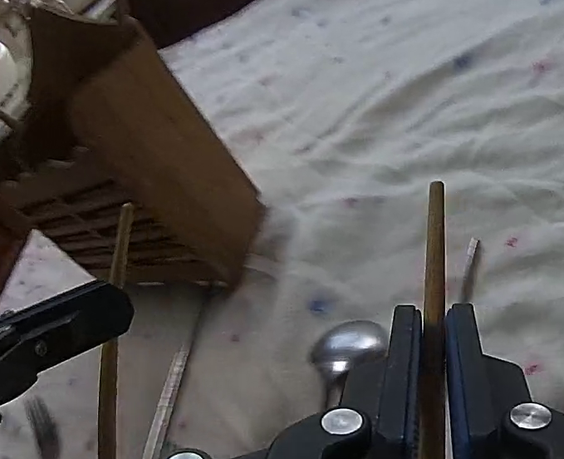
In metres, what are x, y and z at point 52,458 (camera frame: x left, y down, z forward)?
(0.164, 0.151, 0.297)

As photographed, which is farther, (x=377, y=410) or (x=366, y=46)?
(x=366, y=46)

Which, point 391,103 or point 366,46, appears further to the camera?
point 366,46

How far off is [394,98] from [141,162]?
0.542 feet

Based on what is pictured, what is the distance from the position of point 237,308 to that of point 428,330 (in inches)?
6.70

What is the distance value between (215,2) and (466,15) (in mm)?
1182

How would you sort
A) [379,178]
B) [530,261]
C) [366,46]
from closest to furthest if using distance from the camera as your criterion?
[530,261] < [379,178] < [366,46]

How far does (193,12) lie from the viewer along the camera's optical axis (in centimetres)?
139.9

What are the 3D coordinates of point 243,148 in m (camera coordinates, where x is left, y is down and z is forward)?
(0.030, -0.060, 0.384)

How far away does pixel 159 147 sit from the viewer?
0.833 ft

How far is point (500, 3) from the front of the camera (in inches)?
12.52

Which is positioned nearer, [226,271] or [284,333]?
[284,333]

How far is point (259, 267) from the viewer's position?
28.9cm

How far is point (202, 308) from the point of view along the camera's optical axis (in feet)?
0.97

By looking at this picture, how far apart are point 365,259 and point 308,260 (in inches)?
1.37

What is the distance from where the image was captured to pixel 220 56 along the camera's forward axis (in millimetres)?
541

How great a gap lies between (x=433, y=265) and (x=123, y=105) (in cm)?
17.2

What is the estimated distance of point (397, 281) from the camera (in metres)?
0.23

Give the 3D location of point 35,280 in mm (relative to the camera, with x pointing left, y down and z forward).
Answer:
(255, 54, 475)

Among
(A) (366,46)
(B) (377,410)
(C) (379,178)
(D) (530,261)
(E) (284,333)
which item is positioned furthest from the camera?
(A) (366,46)

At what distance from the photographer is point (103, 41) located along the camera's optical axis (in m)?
0.26

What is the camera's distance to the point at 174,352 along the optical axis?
0.941 feet

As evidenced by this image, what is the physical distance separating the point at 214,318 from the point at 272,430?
0.08 metres
